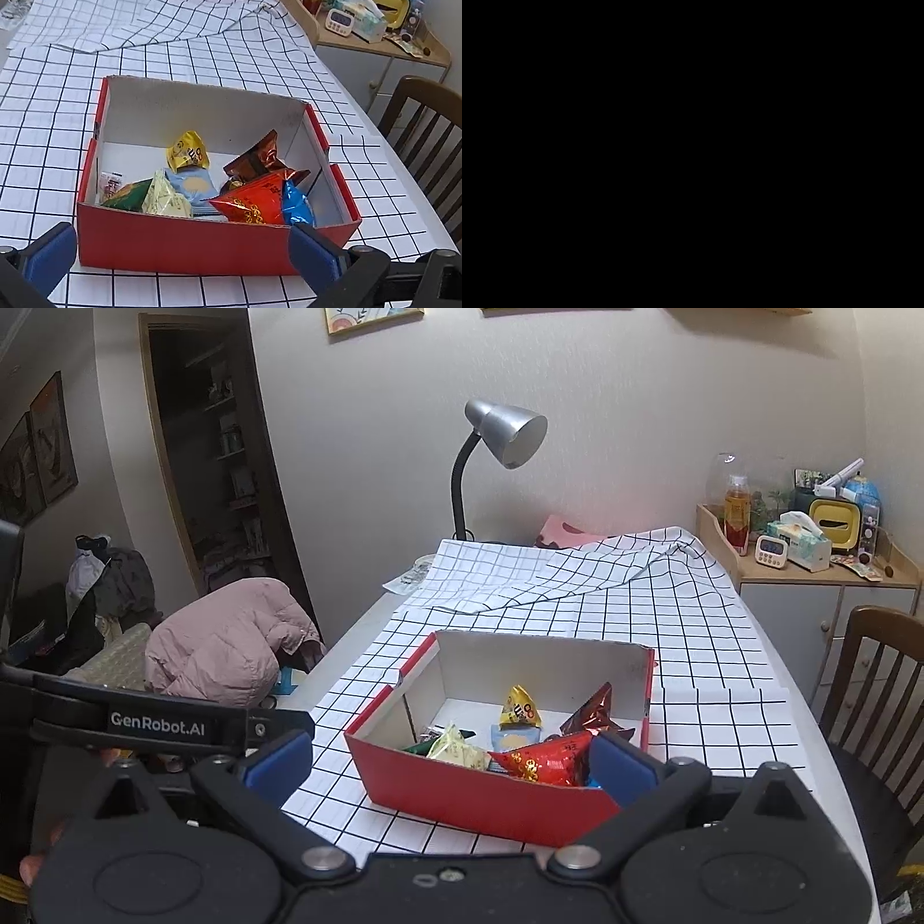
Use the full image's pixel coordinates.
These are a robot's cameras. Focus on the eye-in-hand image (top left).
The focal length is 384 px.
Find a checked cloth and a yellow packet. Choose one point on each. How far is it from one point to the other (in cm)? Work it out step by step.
Checked cloth: pixel (23, 154), depth: about 48.7 cm
Yellow packet: pixel (187, 150), depth: about 49.5 cm
Offset across the image: about 22.1 cm
Depth offset = 49.5 - 48.7 = 0.8 cm
Straight-line distance = sqrt(offset across the image^2 + depth offset^2) = sqrt(22.1^2 + 0.8^2) = 22.1 cm
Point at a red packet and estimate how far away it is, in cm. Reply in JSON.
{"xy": [250, 201], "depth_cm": 39.4}
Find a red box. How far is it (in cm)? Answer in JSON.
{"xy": [187, 247], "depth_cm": 35.4}
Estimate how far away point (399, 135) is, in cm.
104.6
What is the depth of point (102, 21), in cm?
82.9
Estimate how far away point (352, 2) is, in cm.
101.2
